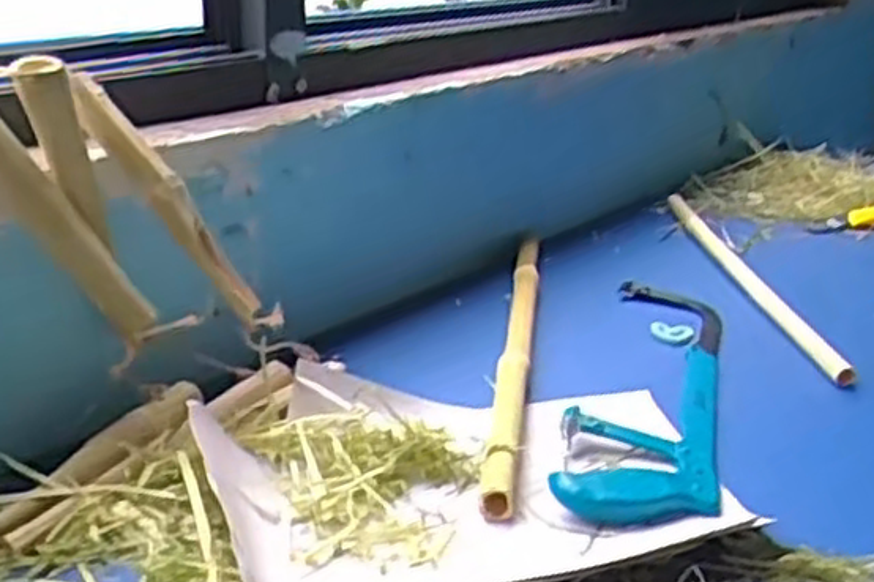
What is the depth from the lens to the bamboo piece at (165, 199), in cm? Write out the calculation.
Edges: (69, 77), (260, 310)
True size across the line of sight: about 19.5 cm
Size in pixels = sqrt((260 - 69)^2 + (310 - 77)^2) = 301 px
Focal length: about 1030 px
Distance = focal length * true size / size in pixels = 1030 * 19.5 / 301 = 66.7 cm
